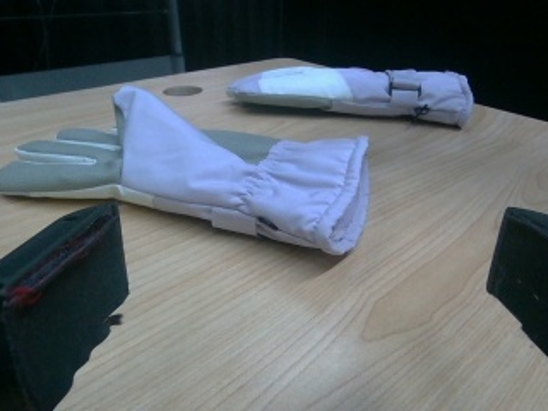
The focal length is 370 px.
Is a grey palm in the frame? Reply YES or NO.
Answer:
YES
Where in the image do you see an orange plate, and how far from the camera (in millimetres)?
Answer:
not in view
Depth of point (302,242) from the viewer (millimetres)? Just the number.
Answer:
193
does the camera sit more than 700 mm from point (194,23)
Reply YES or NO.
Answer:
YES
